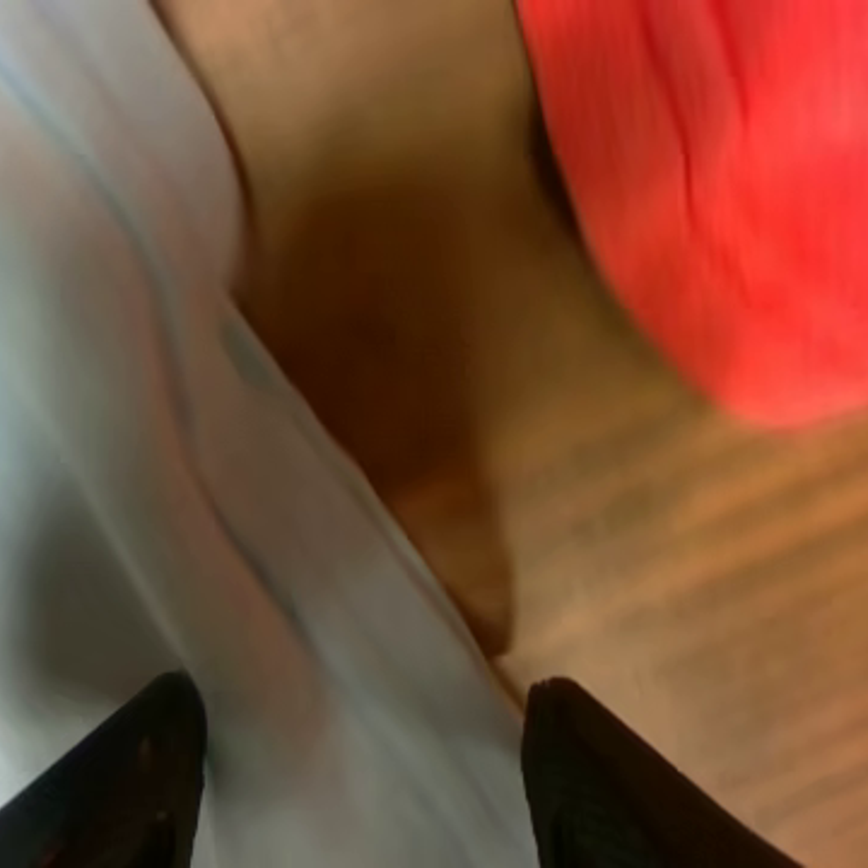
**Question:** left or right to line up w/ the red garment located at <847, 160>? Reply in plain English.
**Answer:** To line up with the red garment located at <847, 160>, the gripper must shift right.

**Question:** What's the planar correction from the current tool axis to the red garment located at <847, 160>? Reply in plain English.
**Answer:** In the gripper's frame, pointing the fingers straight at the red garment located at <847, 160> calls for a shift of 2.1 inches right and 2.5 inches up.

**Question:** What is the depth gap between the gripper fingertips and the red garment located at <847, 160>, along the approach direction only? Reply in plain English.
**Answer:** Ignoring sideways offset, the red garment located at <847, 160> is ahead of the fingertips along the gripper's pointing direction by 0.6 inches.

